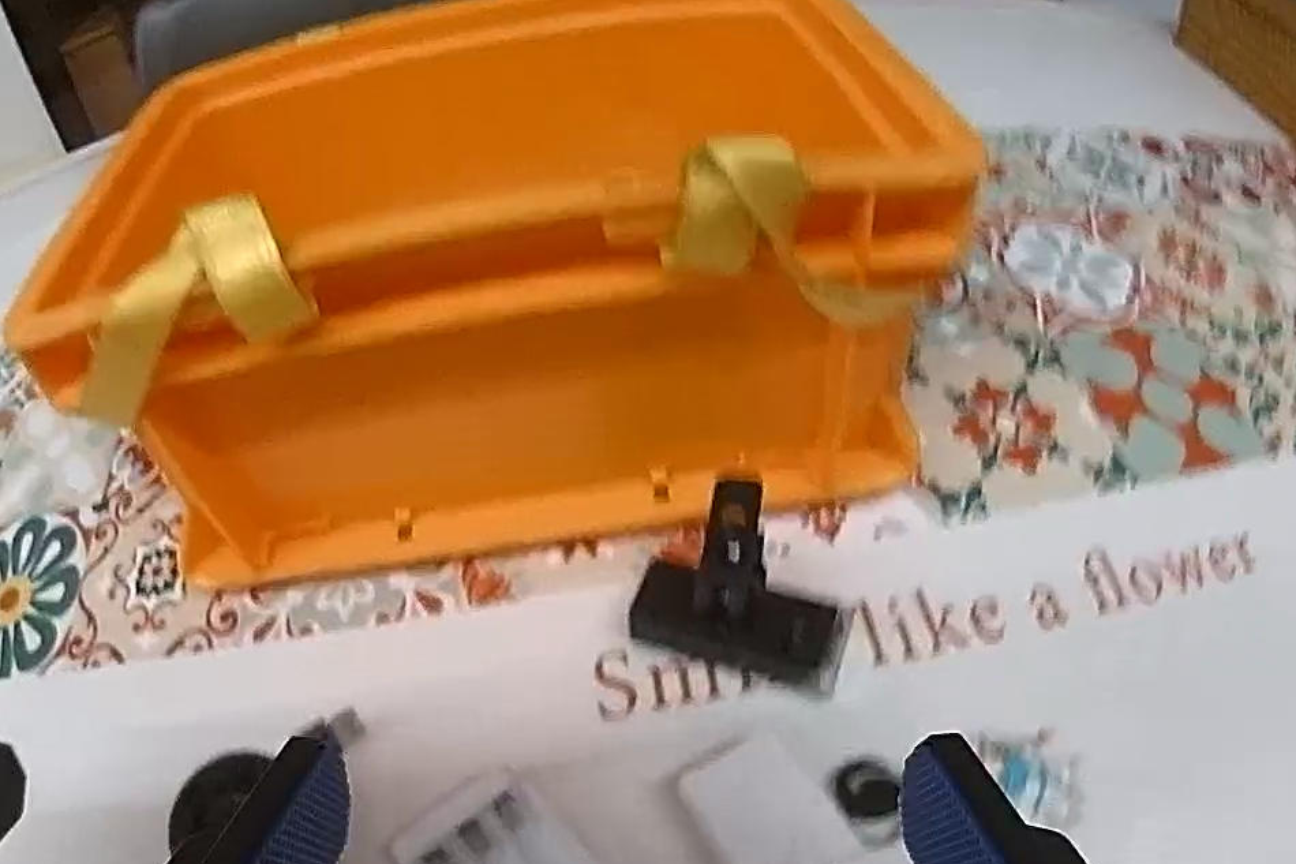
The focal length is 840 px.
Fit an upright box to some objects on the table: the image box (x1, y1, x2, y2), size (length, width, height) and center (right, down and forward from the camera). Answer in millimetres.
1. black clip: [629, 478, 847, 691], [67, 45, 48], [32, 52, 264] mm

